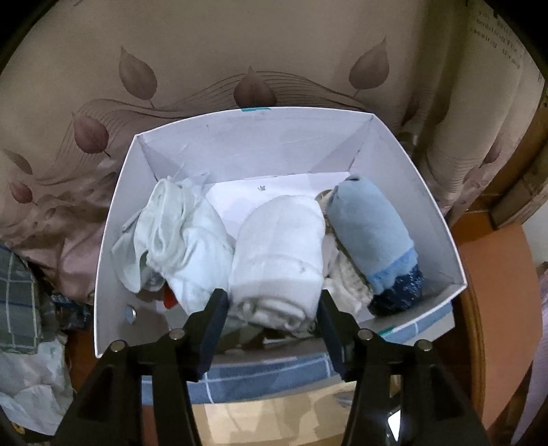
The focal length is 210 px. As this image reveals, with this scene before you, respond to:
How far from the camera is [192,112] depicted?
25.1 centimetres

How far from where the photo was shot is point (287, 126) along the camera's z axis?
0.225 metres

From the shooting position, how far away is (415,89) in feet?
0.674

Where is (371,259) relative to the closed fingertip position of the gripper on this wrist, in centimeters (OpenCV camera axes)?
(7.7, -1.7, 1.7)

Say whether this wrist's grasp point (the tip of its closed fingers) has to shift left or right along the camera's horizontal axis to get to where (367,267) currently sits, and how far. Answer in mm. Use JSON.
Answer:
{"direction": "right", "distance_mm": 75}

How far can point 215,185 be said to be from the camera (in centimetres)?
28.7

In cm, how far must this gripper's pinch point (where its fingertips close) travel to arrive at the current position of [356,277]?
8.1

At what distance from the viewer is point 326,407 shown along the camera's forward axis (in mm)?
272

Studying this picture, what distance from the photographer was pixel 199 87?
208 mm

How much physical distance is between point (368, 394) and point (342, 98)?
32.3 centimetres

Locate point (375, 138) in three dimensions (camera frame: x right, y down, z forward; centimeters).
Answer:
(13.3, -12.3, 22.3)

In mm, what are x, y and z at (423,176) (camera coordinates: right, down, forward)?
(272, -105, 293)

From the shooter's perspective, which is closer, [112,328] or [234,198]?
[112,328]

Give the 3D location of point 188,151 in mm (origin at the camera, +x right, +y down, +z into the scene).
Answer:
(-100, -104, 229)

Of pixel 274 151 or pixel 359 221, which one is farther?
pixel 274 151

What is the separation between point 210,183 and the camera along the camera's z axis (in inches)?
11.33

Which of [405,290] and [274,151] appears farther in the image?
[274,151]

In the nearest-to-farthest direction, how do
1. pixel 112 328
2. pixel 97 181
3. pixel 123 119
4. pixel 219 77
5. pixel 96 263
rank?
pixel 112 328
pixel 219 77
pixel 123 119
pixel 97 181
pixel 96 263

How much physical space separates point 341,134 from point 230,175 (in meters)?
0.161

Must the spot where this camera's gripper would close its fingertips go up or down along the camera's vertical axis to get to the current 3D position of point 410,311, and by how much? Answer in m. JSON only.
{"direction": "down", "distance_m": 0.028}

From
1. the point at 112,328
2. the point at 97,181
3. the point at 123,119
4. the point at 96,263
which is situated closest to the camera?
the point at 112,328

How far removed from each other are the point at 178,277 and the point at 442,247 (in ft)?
0.719

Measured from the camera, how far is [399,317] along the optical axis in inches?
5.36

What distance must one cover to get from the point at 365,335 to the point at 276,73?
0.266m

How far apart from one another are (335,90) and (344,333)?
0.284 m

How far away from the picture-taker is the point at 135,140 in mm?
180

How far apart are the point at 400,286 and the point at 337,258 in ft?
0.216
